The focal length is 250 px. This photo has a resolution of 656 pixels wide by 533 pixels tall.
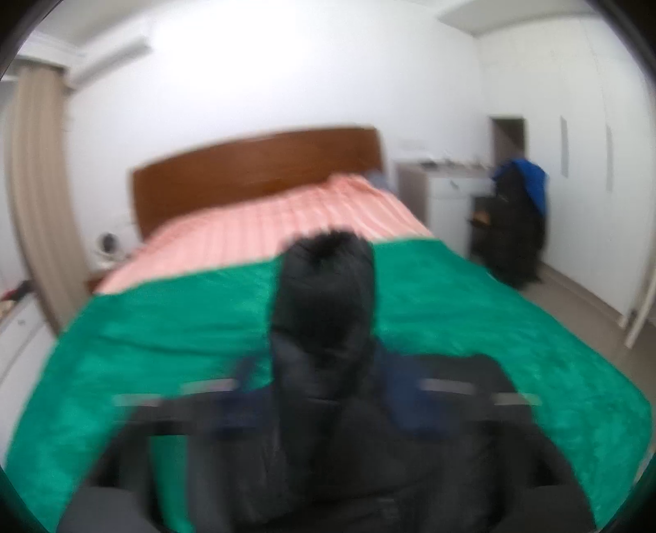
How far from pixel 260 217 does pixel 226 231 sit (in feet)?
0.739

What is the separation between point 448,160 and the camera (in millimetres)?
1797

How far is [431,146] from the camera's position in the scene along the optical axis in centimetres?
198.6

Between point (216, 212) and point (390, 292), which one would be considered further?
point (216, 212)

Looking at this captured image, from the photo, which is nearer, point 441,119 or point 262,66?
point 262,66

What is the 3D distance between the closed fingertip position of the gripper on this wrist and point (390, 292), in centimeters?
63.0

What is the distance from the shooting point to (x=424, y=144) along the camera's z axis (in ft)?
6.453

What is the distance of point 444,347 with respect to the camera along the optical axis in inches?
19.56

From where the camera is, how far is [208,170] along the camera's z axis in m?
1.613

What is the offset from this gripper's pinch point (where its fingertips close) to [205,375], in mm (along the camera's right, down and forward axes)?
(-262, 188, 351)

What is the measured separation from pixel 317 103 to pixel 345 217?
101.5cm

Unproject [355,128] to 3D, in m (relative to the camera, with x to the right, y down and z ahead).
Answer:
(0.243, -1.131, 1.723)

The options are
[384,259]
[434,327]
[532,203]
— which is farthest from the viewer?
[532,203]

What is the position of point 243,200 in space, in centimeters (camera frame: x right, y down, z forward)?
(-58.7, -53.8, 171.8)

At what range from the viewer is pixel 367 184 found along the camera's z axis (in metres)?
1.700

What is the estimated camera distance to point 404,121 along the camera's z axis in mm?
1834

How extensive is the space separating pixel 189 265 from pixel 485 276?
4.138 feet

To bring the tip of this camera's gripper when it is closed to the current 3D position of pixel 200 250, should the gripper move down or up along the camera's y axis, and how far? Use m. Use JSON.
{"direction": "up", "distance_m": 0.164}

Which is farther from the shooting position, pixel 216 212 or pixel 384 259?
pixel 216 212

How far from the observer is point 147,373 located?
46.9 cm

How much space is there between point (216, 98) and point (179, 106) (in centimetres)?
31.6

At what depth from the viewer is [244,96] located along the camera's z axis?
4.958 feet

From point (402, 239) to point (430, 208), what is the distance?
31.01 inches

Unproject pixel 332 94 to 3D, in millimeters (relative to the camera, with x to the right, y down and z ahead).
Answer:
(62, -1423, 1631)

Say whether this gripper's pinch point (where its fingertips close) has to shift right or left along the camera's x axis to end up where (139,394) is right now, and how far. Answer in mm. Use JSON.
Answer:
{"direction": "left", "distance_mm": 419}

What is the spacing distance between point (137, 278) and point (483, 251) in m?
2.316

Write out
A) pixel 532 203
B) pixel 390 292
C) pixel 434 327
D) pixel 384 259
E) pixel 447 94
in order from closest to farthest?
1. pixel 434 327
2. pixel 390 292
3. pixel 384 259
4. pixel 532 203
5. pixel 447 94
